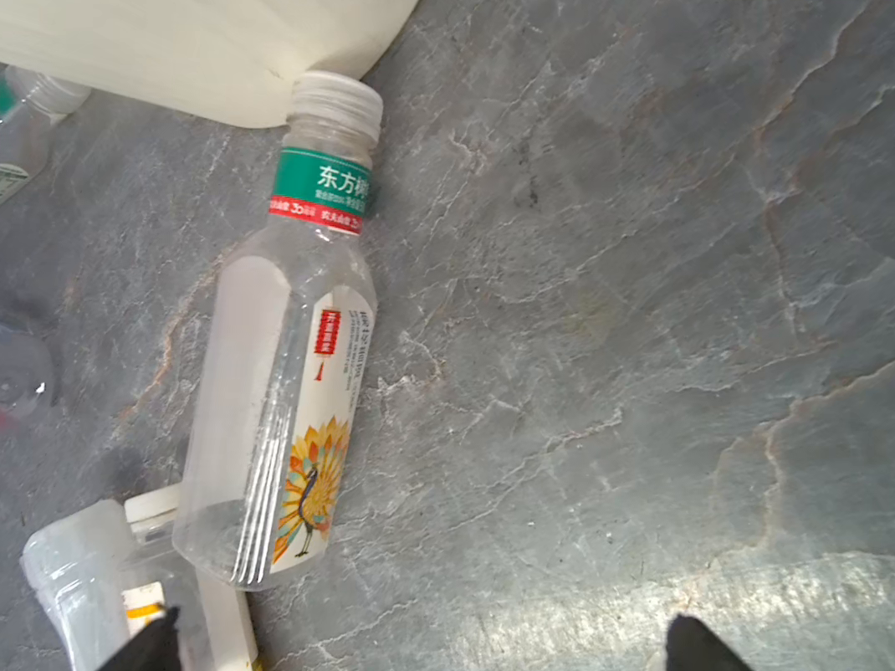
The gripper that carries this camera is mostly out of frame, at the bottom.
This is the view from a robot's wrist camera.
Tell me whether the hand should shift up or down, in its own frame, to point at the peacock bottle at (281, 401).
Down.

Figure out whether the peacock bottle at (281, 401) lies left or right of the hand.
Left.

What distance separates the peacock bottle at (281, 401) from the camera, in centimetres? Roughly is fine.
23 centimetres.

